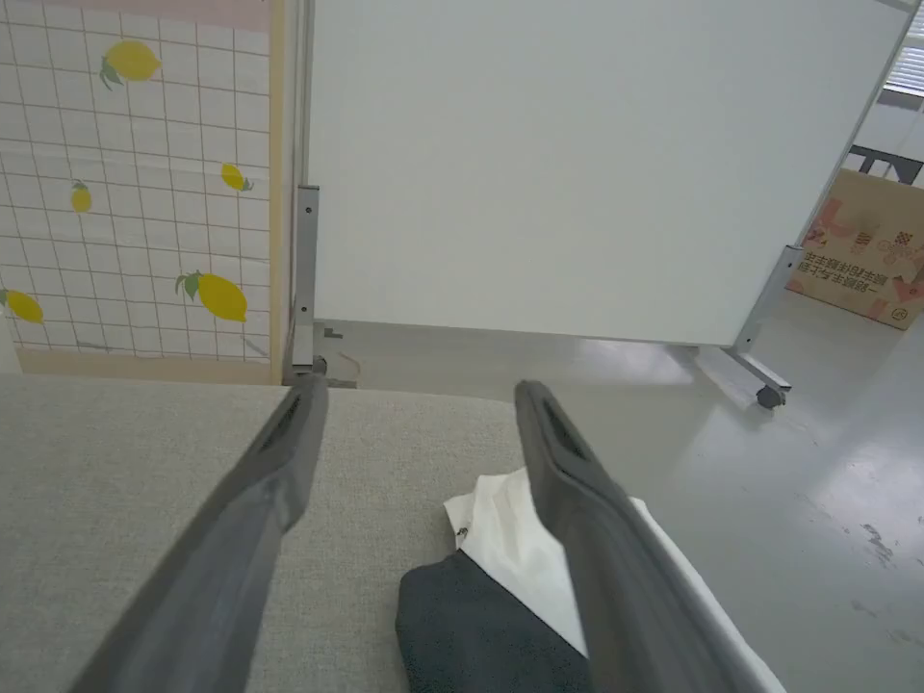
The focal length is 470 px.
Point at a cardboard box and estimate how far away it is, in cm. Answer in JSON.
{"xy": [884, 249], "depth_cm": 168.8}
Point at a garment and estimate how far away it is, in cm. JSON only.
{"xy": [502, 550], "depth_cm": 24.5}
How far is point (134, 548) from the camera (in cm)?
23.8
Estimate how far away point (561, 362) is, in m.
1.226
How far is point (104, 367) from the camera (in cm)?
87.8
